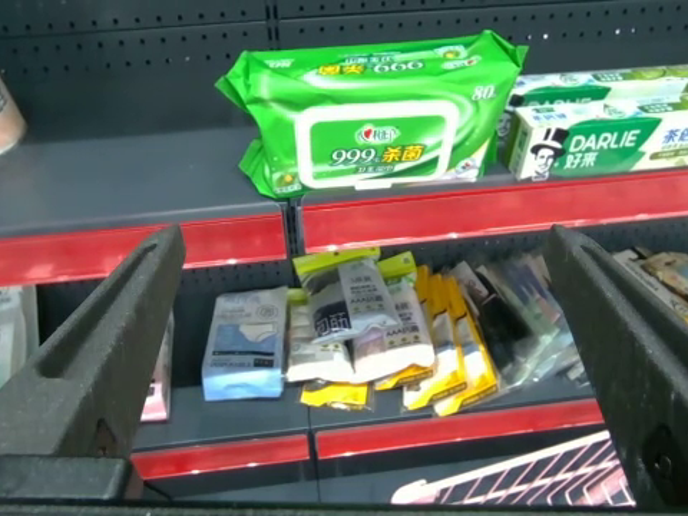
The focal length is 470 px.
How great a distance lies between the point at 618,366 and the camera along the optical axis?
95mm

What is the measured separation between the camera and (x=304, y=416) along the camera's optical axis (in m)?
0.709

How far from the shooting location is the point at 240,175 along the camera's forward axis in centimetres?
41.1

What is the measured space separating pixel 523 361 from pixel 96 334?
0.804 m

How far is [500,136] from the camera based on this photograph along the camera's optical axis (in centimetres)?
41.3

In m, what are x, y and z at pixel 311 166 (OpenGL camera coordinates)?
(-0.025, 0.069, -0.353)

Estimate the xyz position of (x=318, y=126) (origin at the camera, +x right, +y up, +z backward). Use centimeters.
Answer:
(-1.8, 9.2, -32.7)

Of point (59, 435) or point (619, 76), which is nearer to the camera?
point (59, 435)

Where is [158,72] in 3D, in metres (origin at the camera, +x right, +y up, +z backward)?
(-0.227, 0.227, -0.558)

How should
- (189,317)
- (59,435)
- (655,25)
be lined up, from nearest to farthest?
1. (59,435)
2. (655,25)
3. (189,317)

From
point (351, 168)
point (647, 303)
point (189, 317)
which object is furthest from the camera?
point (189, 317)

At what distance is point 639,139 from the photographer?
410mm

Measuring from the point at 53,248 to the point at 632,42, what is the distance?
28.98 inches

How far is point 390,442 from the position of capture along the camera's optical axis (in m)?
0.739

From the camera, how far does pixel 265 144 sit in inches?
13.23

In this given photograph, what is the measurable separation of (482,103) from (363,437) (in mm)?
551

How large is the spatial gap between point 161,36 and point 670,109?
1.740ft

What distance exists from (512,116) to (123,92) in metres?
0.425

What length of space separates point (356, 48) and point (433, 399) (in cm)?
55.2

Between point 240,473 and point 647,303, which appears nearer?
point 647,303

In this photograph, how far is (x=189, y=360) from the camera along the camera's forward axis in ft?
2.479

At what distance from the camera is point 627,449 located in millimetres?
92
